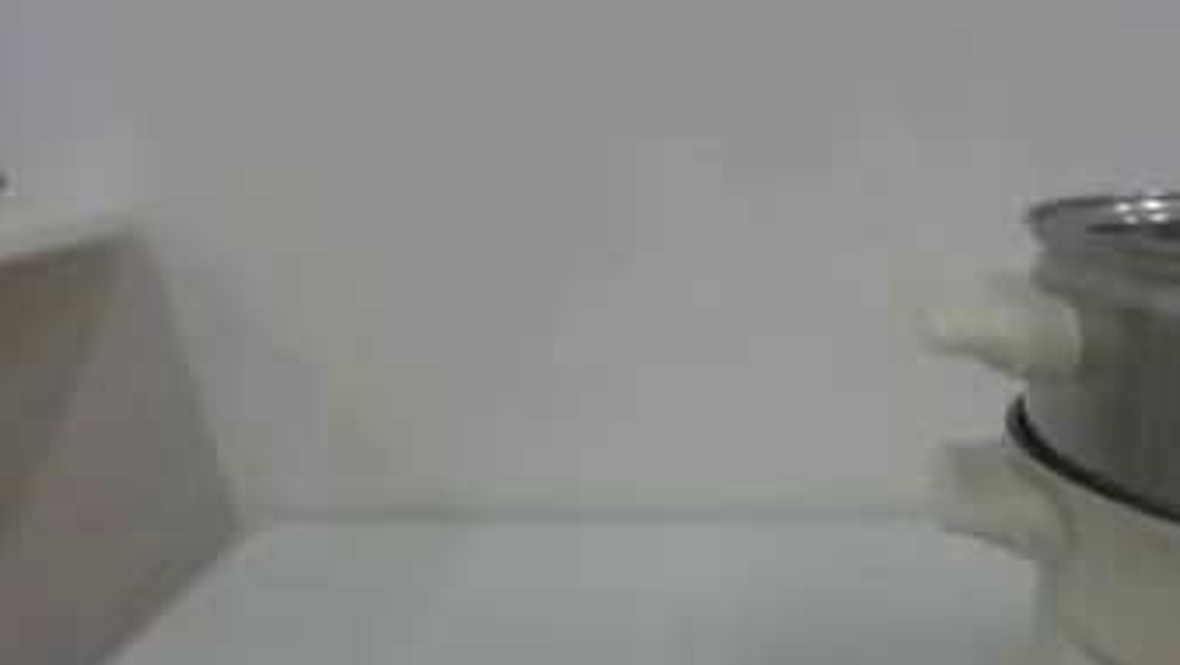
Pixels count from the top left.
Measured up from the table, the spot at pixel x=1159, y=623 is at 11.6cm.
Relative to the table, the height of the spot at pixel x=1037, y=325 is 19.7cm.
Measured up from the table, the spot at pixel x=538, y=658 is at 0.0cm.
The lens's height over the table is 28.0cm.
